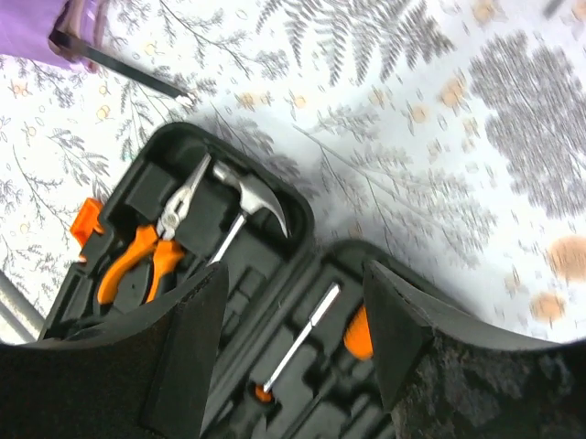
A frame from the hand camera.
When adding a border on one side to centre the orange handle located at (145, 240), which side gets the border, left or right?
left
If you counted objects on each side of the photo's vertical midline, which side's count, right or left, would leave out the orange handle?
right
